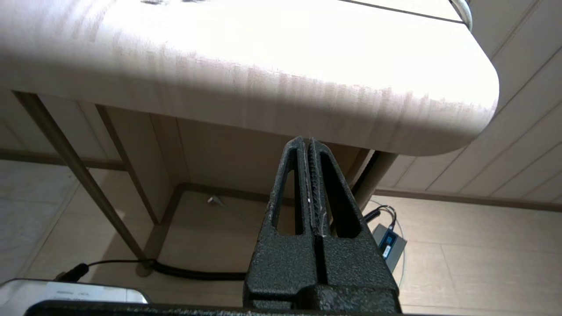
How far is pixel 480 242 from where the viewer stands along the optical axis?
101.8 centimetres

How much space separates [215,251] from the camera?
869 mm

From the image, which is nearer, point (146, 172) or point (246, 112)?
point (246, 112)

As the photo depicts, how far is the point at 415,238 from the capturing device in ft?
3.326

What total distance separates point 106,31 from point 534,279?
1323 mm

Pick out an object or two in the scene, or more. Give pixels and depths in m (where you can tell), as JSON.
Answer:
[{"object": "small grey box", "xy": [399, 249], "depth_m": 0.973}, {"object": "black cable", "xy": [193, 274]}]

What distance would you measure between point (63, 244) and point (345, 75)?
0.961 m

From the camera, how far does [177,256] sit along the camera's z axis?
85.3cm

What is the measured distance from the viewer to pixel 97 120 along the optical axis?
29.93 inches

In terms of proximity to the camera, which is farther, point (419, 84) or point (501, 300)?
point (501, 300)

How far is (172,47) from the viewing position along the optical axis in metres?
0.209

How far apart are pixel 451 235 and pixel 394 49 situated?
41.04 inches

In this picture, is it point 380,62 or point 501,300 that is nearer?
point 380,62

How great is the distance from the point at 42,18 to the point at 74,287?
0.626 metres

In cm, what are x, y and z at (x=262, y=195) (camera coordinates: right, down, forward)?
(-6.7, 12.6, 96.7)

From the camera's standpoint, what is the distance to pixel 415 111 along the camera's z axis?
21.5 cm

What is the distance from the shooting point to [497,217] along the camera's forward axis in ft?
3.587

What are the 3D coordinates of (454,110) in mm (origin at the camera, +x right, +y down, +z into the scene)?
(131, -37, 213)
